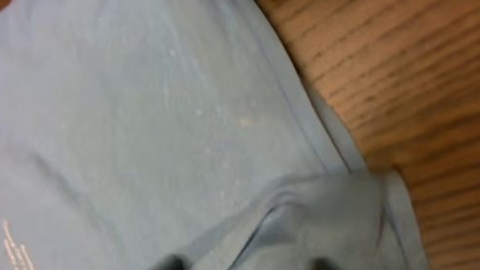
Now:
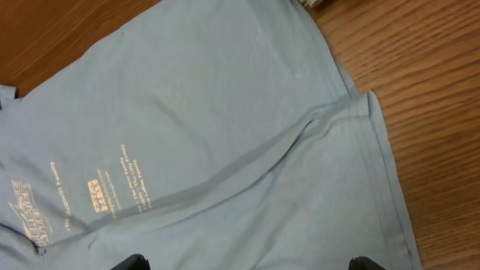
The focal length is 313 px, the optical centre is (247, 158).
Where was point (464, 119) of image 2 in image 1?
out of view
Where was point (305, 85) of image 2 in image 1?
[260, 138]
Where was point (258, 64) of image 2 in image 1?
[178, 100]
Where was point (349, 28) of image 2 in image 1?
[337, 26]
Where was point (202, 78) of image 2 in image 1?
[94, 123]
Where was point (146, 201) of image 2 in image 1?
out of view
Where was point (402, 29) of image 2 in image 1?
[449, 23]
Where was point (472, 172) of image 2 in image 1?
out of view
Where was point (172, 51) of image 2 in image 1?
[47, 78]
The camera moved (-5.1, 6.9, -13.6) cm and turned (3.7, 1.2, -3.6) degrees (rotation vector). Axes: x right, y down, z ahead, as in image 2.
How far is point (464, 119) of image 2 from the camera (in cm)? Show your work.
Match in image 1: out of view, so can't triangulate
Depth by eye ≈ 25.4 cm
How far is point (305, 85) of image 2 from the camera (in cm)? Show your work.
Match in image 1: (260, 138)
Lens distortion: small
Corrected for the turn = (260, 138) rotated by (-3.7, -1.2, 3.6) degrees = (254, 159)
Disparity in y = 159 - 85 = 74 px
Pixels from centre = 159 - 158 = 1 px
Depth = (focal length * move down - pixels from centre * move ahead) / disparity = (313 * 6.9 - 1 * (-13.6)) / 74 = (2159.7 - (-13.6)) / 74 = 2173.3 / 74 = 29.4 cm
